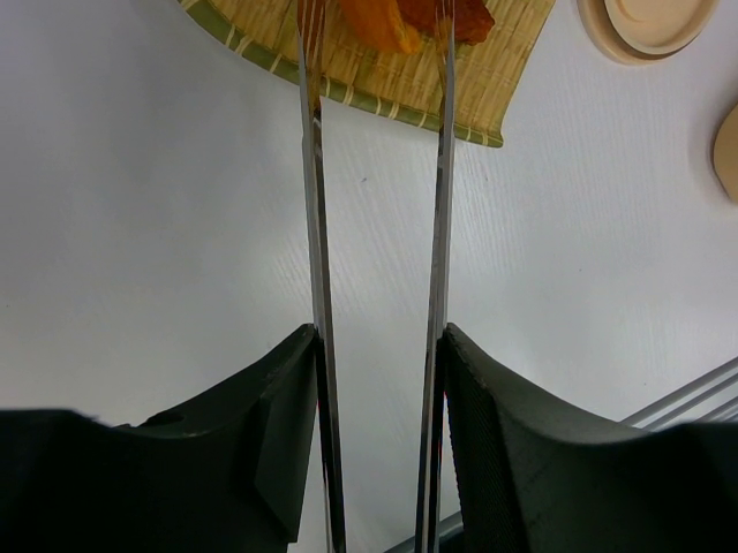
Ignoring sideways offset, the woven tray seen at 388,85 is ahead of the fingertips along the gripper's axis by 0.157 m.
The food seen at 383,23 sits 0.148 m from the gripper's fingertips.
